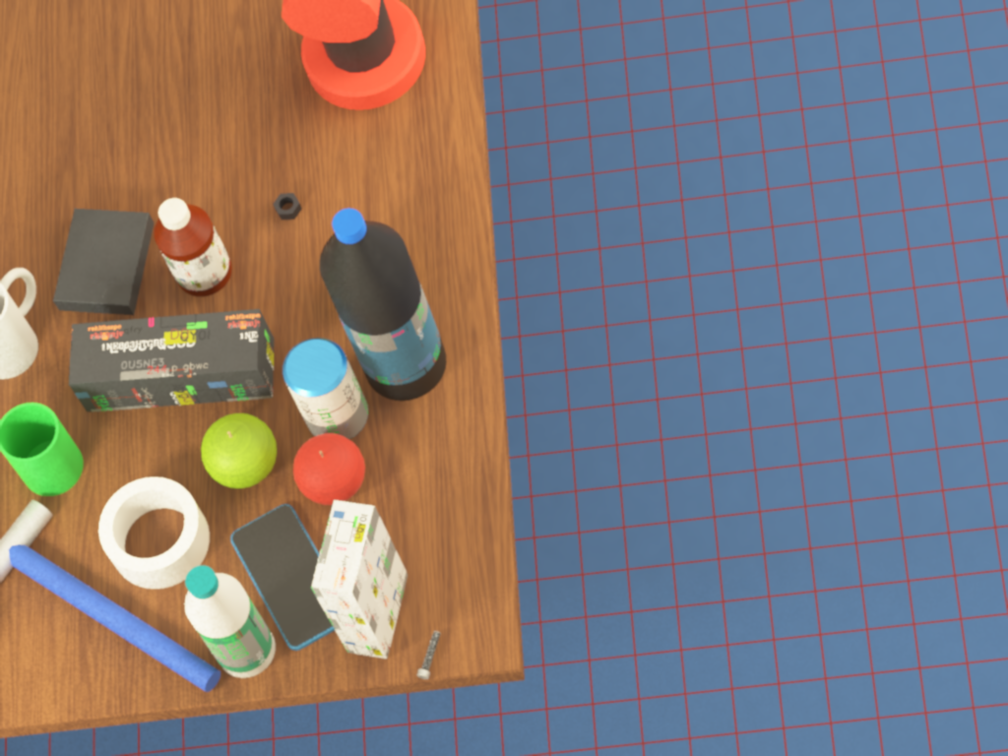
Estimate the distance from the camera to the box seen at [171, 360]. I need it in cm. Round it. Say it as you would aloud.
Answer:
Three hundred two centimetres.
To grasp the box seen at [171, 360], what opening width is needed in cm? Round it. Say it as you would aloud.
Answer:
Ten centimetres.
Sanity check: how long is the box seen at [171, 360] really in cm? Round it. Say it as you would aloud.
Answer:
Twenty-one centimetres.
Planning a pinch grasp on the can seen at [325, 388]: how wide is it in cm? Round it. Say it as you would aloud.
Answer:
Six centimetres.
What distance separates the can seen at [325, 388] from the camera in cm? Round it. Say it as you would aloud.
Answer:
Two hundred ninety-two centimetres.
